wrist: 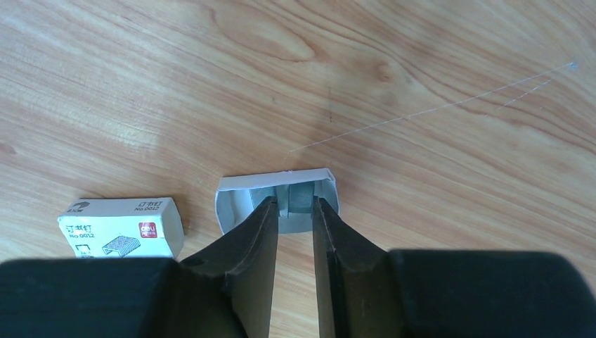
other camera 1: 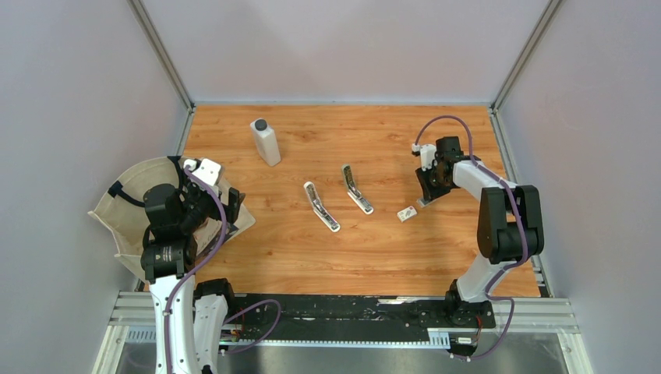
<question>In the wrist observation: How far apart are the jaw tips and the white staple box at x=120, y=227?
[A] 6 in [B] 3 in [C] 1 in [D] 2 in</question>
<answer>[B] 3 in</answer>
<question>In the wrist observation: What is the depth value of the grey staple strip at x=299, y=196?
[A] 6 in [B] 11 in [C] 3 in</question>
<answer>[A] 6 in</answer>
